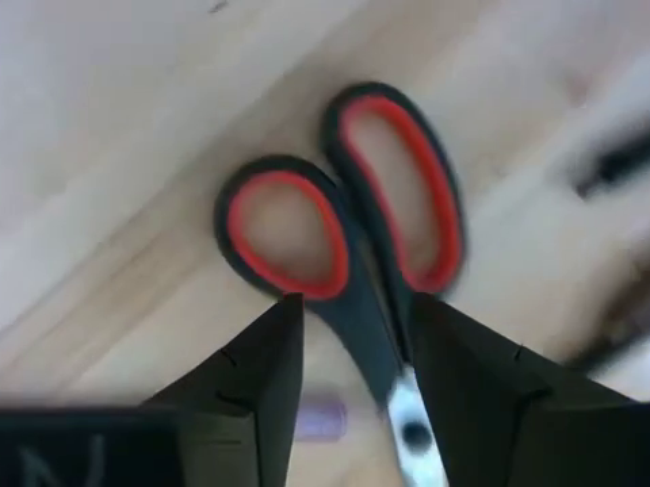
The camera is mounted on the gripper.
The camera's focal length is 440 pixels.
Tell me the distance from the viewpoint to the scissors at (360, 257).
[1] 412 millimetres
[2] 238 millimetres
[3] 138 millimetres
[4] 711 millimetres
3
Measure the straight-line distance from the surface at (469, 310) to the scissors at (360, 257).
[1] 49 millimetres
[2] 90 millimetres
1
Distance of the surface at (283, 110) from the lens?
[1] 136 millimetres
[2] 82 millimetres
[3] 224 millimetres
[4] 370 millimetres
1
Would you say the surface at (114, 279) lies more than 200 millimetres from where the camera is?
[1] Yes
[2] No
2
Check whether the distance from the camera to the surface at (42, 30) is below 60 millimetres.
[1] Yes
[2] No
2
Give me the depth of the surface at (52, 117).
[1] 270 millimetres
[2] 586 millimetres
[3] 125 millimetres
3
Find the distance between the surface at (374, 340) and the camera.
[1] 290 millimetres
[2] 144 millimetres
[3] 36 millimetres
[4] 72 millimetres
2
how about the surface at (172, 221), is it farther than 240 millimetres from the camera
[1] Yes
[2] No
2
